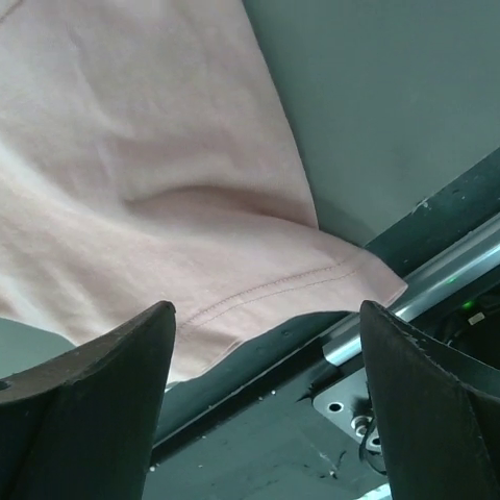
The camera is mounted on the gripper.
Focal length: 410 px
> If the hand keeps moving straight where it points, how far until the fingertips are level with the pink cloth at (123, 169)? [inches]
Approx. 2.2 in.
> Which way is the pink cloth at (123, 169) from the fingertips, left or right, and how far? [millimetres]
60 mm to the left.
